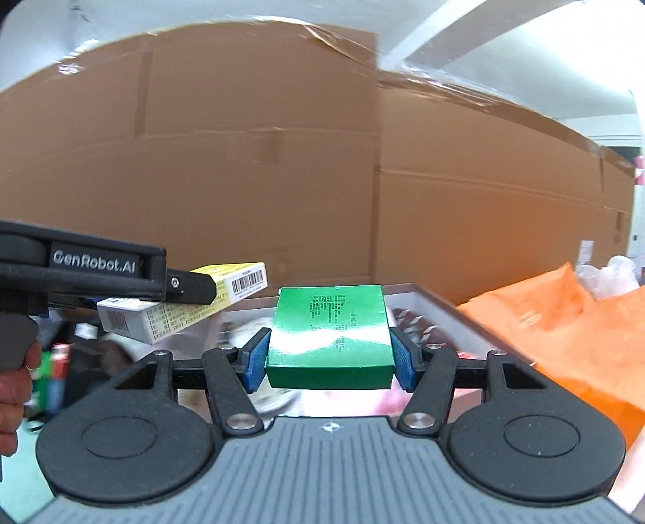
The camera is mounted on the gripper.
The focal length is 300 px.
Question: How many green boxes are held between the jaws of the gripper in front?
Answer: There is one green box between the jaws.

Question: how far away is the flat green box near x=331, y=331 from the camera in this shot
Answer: 11.9 cm

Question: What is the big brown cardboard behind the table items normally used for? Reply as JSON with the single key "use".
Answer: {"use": "making boxes and packaging for storing or shipping things"}

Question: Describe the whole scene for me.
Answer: A black and grey gripper in the foreground holds a shiny green box, while another gripper on the left, marked GenRobot.AI, holds a yellow and white box. Behind them is an open container with assorted items in it, and an orange bag lies to the right. Large sheets of brown cardboard stand across the background.

